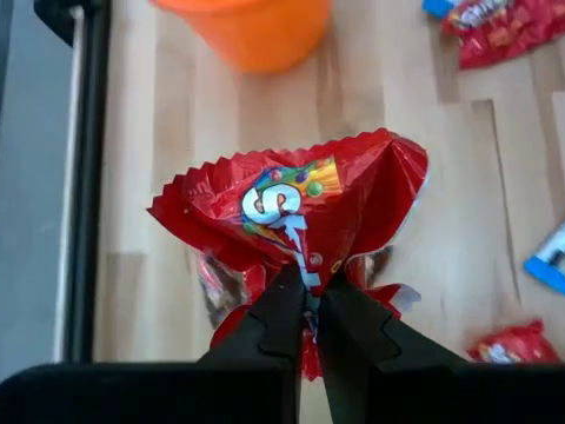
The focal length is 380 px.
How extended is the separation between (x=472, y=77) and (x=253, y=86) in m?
0.192

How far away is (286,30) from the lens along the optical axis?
0.956 feet

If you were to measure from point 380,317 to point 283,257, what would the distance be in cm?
3.3

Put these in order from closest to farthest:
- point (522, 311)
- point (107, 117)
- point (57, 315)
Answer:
point (522, 311), point (57, 315), point (107, 117)

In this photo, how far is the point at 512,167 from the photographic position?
1.012ft

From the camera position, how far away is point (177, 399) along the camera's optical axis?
1.37 inches

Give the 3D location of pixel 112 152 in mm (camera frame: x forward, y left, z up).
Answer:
(375, 169, 59)

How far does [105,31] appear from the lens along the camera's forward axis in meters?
0.393

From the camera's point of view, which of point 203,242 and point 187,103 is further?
point 187,103

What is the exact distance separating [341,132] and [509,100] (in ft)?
0.454

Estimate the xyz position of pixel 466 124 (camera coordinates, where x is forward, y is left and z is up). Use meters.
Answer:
(0.321, -0.154, 0.073)

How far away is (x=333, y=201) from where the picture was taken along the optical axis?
0.279 feet

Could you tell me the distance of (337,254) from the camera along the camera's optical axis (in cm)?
9.0

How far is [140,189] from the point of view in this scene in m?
0.363

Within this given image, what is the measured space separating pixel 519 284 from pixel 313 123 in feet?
0.692

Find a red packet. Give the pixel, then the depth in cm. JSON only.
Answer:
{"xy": [299, 206], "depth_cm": 8.6}

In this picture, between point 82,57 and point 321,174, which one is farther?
point 82,57

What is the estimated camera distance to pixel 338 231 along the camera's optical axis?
0.287 feet
